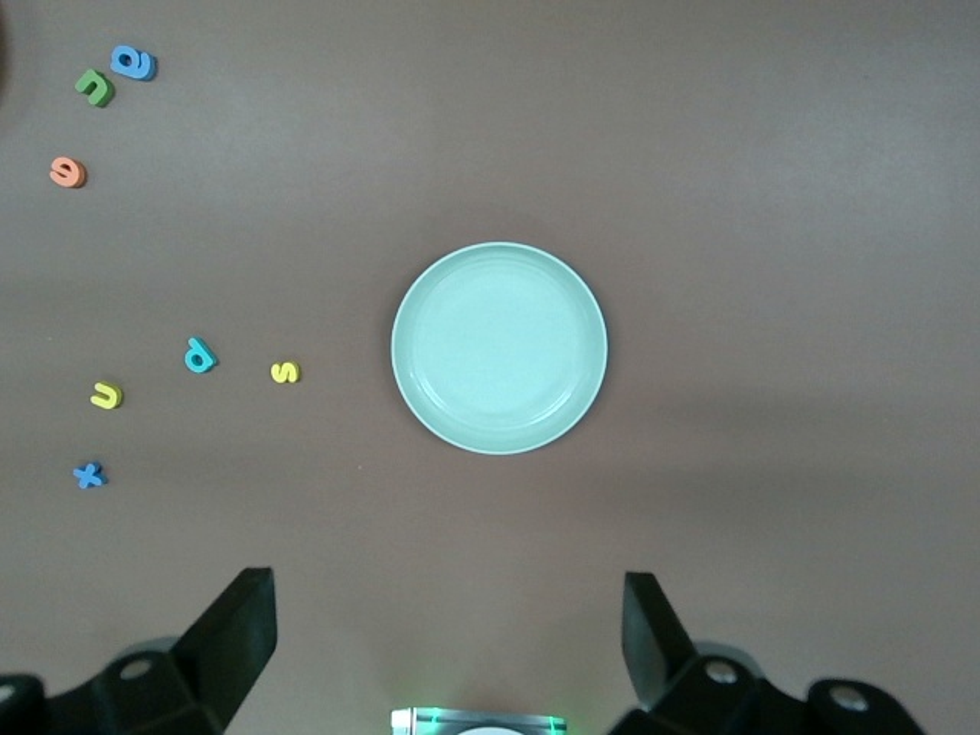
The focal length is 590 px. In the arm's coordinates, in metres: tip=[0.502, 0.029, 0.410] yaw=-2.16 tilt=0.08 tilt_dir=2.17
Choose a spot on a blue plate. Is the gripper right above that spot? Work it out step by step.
Blue plate: at (498, 336)
Going straight down, the gripper lands at: (490, 351)
Offset right in the image: about 0.008 m
Offset up in the image: about 0.015 m
Image right, in the arm's axes = (cos(yaw), sin(yaw)) = (cos(-2.16), sin(-2.16)) = (-0.556, -0.831)
Image up, in the arm's axes = (-sin(yaw), cos(yaw)) = (0.831, -0.556)
Move = offset right * image right + offset up * image up = 0.008 * (-0.556, -0.831) + 0.015 * (0.831, -0.556) = (0.008, -0.015) m
Goal = tip + move = (0.502, 0.029) + (0.008, -0.015) = (0.510, 0.014) m
Length of the move = sqrt(0.008^2 + (-0.015)^2) = 0.017 m
Lined up (within 0.02 m)? 0.017 < 0.02, so yes
